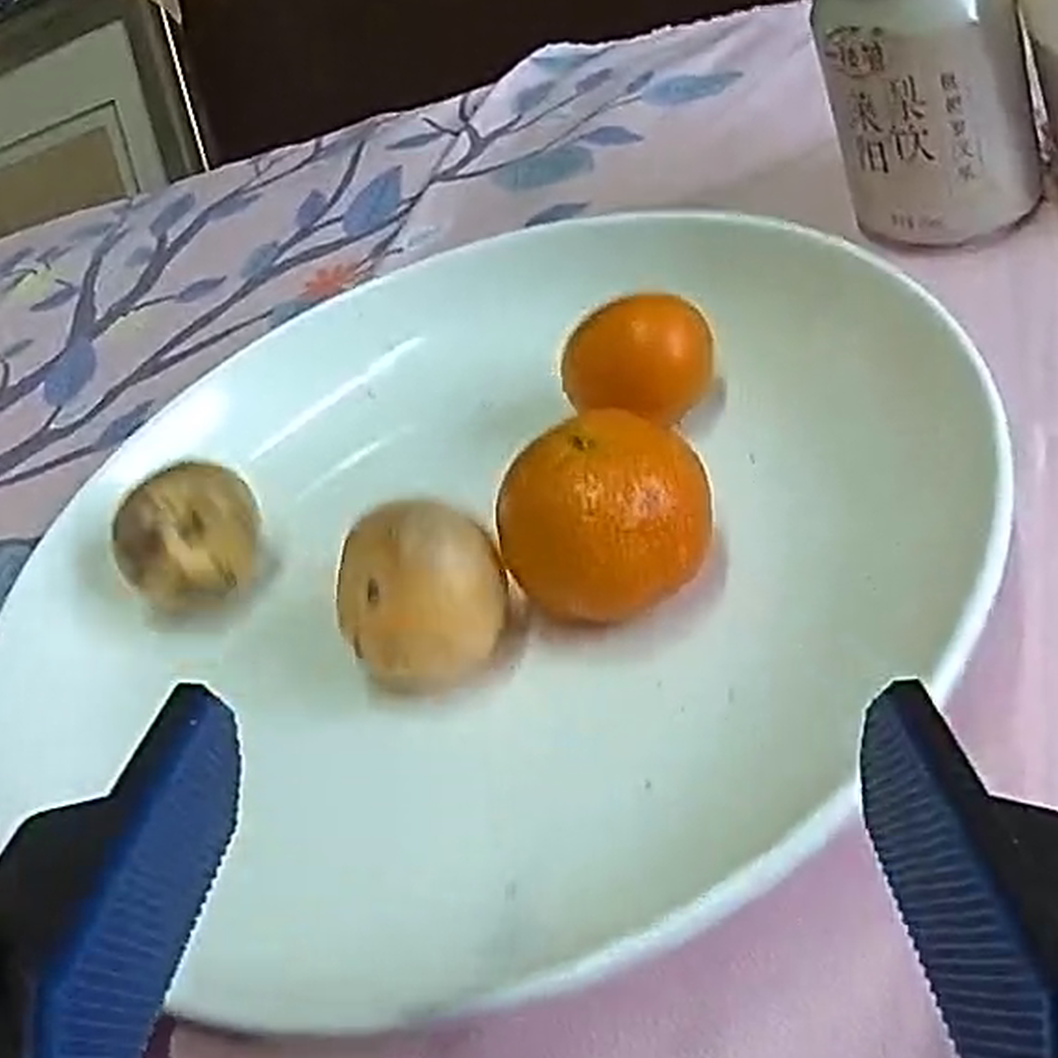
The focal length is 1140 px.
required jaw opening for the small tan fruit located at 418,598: 3.9 centimetres
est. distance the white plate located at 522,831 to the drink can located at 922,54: 23.2 centimetres
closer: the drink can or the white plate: the white plate
